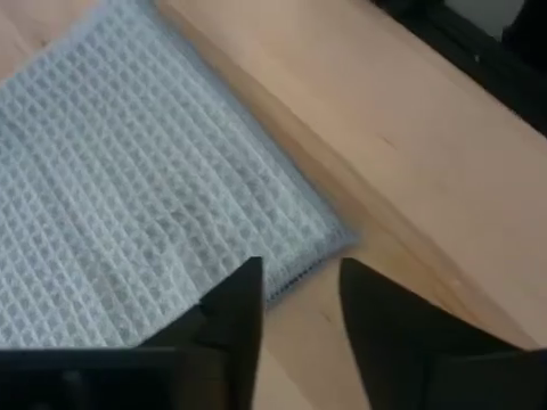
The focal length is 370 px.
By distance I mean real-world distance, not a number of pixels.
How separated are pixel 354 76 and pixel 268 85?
40 millimetres

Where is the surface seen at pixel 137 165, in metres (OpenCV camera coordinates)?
(-0.065, -0.019, 0.175)

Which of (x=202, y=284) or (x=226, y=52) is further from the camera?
(x=226, y=52)

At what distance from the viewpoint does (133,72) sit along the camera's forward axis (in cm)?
18.7

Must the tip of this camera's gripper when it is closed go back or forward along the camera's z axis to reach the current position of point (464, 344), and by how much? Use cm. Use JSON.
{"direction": "back", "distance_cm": 5.1}

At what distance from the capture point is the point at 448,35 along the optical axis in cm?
16.5

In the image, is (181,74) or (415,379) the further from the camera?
(181,74)

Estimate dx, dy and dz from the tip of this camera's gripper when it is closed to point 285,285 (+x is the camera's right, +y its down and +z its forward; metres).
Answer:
(-0.004, 0.013, 0.043)

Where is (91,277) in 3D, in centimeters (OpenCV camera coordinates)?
(-8.3, 3.3, 16.6)

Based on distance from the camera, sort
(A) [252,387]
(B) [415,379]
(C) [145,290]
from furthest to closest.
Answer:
(C) [145,290]
(A) [252,387]
(B) [415,379]

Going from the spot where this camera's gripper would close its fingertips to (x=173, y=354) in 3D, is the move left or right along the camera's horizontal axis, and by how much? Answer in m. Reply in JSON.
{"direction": "left", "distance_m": 0.018}

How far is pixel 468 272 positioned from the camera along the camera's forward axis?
143 mm

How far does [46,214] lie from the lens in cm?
17.7

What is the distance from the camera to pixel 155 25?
18.4 cm

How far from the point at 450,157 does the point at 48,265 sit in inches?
7.35

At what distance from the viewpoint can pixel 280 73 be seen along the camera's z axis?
17.5cm

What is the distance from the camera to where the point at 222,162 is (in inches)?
6.64

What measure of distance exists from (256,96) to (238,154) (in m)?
0.03

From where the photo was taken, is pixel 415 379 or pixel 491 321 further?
pixel 491 321

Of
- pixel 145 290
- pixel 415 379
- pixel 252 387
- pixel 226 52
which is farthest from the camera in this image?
pixel 226 52

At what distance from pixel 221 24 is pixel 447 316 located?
0.17 m

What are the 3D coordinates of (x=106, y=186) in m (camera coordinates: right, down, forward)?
(-0.080, -0.009, 0.175)

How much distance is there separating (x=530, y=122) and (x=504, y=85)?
1.9cm

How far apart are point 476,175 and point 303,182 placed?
0.07m

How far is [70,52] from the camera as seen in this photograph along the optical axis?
196 mm

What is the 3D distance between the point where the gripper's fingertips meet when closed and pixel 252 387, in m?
0.04

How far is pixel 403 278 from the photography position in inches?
5.76
